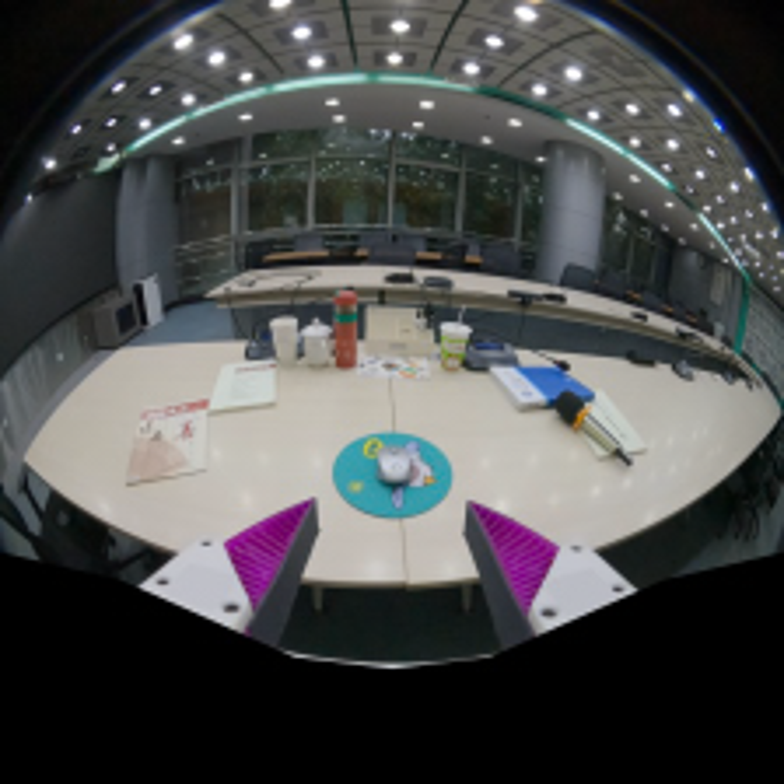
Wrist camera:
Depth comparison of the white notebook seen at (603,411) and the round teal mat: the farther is the white notebook.
